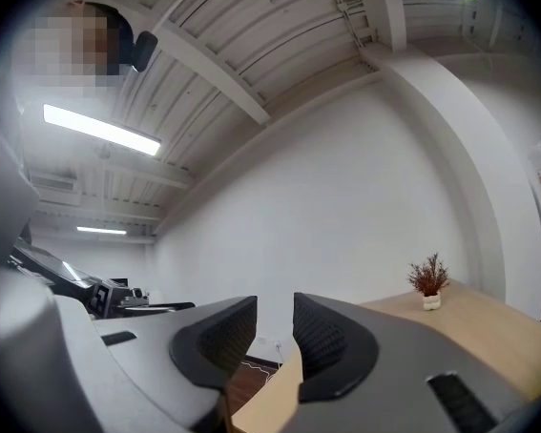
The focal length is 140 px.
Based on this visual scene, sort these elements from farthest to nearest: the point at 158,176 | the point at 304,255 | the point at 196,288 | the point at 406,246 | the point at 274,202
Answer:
the point at 196,288
the point at 158,176
the point at 274,202
the point at 304,255
the point at 406,246

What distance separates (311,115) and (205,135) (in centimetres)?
134.0

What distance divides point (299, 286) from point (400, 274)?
810mm

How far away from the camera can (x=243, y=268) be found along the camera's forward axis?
5.016 feet

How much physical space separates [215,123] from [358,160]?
1655 millimetres

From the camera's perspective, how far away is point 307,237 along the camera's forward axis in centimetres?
119.5

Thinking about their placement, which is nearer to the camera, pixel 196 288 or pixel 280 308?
pixel 280 308

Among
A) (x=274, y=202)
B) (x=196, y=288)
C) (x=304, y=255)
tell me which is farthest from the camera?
(x=196, y=288)

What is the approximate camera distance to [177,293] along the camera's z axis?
7.966 ft

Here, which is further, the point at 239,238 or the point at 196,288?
the point at 196,288

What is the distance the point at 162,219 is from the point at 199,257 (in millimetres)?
1555

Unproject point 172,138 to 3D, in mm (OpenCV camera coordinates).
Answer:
(-1283, -1007, 1551)

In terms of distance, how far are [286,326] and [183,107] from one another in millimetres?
2506

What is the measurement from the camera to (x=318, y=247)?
113.5 centimetres

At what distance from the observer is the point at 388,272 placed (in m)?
0.815

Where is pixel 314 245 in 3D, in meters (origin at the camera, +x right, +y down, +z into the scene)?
(0.365, 0.243, 1.155)

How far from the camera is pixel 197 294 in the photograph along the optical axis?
1.997 meters

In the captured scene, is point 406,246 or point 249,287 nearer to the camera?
point 406,246

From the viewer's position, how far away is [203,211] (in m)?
2.089

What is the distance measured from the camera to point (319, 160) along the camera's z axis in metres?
1.202

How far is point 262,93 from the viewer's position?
1326 mm

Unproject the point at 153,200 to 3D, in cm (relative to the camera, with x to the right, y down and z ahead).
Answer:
(-243.3, -32.8, 253.8)

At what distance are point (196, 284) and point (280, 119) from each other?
8.417 ft
